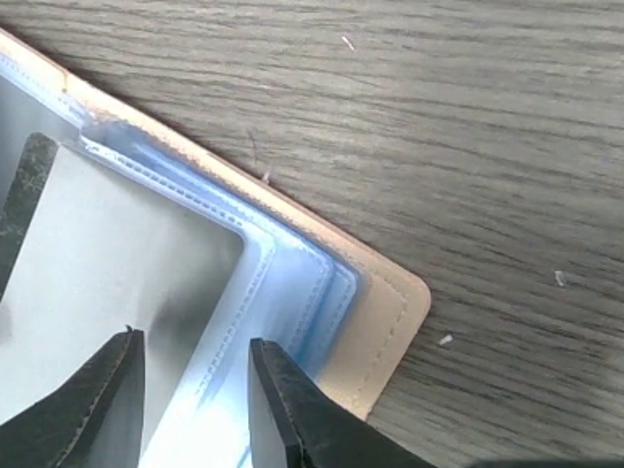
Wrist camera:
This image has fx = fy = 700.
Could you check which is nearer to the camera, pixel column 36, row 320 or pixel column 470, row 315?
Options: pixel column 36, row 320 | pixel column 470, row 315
pixel column 470, row 315
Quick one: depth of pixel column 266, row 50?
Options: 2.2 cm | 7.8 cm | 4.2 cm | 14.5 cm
14.5 cm
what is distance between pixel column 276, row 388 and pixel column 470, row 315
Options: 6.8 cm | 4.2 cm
4.2 cm
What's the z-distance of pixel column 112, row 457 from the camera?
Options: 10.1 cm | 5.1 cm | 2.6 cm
10.1 cm
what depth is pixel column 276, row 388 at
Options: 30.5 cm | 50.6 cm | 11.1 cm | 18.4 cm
11.1 cm
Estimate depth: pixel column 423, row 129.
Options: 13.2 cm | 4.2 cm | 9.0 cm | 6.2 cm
13.2 cm
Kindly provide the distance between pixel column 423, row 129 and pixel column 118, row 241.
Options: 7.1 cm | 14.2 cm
7.1 cm
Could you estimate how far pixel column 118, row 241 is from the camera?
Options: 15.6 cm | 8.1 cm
15.6 cm
